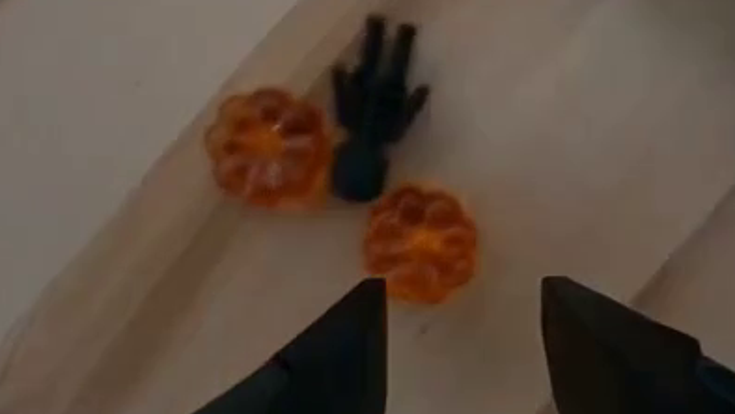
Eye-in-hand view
Guess how far the surface at (411, 23) is from the lens. I need it in metres. No need to be exact.
roughly 0.12 meters
Now find how far the surface at (185, 17) is from the surface at (491, 383). I need it in metres. No need to be exact.
roughly 0.10 meters
Distance from the surface at (303, 38) to the surface at (581, 64) in metres? No need to be exact.
roughly 0.06 meters
Roughly how far is the surface at (340, 383) from the surface at (411, 23) in the actual scene in metres? No need to be exact.
roughly 0.08 meters
Depth of the surface at (96, 250) from the viewer in metres? No need to be exact.
roughly 0.13 meters
Between the surface at (303, 38) and the surface at (340, 383), which is further from where the shot was taken?
the surface at (303, 38)
Let me know the depth of the surface at (185, 17). I need it in metres. No need to be exact.
roughly 0.12 meters
